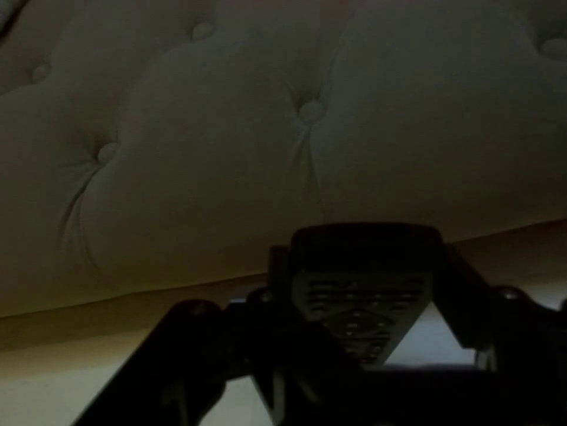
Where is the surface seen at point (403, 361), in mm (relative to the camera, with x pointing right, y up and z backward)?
(90, -111, -325)

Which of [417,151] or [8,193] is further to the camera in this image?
[8,193]

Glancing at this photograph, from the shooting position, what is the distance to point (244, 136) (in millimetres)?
292

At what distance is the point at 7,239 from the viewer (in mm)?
309

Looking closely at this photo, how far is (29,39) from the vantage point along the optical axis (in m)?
0.411

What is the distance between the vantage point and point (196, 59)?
13.41 inches

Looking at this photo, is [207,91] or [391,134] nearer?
[391,134]

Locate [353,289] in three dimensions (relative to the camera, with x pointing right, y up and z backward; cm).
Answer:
(2.5, -2.7, -15.2)

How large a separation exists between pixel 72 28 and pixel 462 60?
345 mm

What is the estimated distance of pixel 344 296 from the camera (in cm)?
15.6

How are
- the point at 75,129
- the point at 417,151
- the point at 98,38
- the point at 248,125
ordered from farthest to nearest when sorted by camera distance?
the point at 98,38, the point at 75,129, the point at 248,125, the point at 417,151

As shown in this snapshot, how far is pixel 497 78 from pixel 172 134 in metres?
0.213

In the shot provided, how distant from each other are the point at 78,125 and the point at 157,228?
0.126 m

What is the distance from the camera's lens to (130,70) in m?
0.356

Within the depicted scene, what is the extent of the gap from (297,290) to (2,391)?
0.394 meters

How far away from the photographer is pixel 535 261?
1.013ft

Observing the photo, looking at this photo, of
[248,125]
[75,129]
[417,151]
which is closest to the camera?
[417,151]

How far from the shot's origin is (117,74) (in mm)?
359

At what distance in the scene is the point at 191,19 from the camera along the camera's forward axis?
14.60 inches

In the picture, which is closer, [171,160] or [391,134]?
[391,134]

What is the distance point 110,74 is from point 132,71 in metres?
0.021

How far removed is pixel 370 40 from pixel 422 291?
0.685 feet

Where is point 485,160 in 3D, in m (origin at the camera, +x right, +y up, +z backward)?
(0.116, 0.030, -0.249)
